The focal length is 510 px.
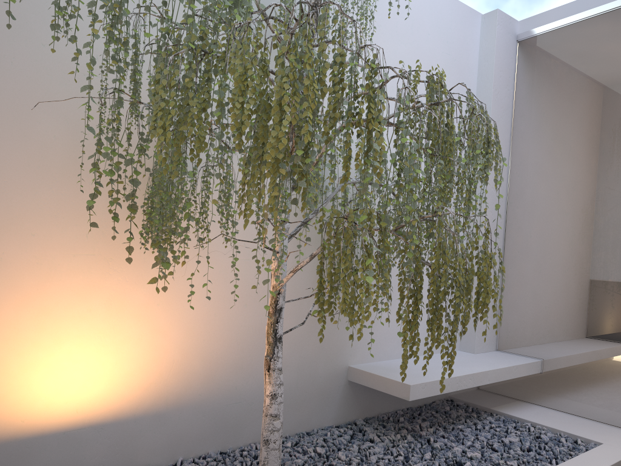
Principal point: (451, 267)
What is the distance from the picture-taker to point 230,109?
166 cm

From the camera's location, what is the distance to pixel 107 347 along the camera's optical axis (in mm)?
2618

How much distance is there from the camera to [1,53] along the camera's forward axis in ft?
7.44

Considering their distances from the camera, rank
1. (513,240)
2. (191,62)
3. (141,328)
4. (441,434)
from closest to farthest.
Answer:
(191,62), (141,328), (441,434), (513,240)

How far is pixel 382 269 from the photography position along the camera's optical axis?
2113 millimetres

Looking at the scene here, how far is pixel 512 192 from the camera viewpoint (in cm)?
454

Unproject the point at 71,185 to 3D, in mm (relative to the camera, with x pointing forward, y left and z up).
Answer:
(2472, 1863, 398)

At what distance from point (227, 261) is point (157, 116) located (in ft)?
4.46

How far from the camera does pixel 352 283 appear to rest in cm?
208

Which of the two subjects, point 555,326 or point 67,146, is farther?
point 555,326

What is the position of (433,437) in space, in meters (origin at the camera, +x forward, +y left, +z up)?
(3.48, 0.12, -1.16)

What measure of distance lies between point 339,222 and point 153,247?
92 cm

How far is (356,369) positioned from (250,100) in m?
2.37

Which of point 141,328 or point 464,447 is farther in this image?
point 464,447

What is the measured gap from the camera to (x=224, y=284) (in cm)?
302

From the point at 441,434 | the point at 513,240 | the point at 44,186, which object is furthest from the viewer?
the point at 513,240

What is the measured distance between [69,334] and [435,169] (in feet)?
6.45

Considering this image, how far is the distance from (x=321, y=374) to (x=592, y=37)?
327 centimetres

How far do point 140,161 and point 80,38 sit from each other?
70 centimetres

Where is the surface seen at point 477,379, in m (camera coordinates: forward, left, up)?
(3.68, -0.18, -0.81)

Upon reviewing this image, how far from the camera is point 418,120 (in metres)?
2.43

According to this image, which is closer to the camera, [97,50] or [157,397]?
[97,50]

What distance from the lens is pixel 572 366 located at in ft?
13.3
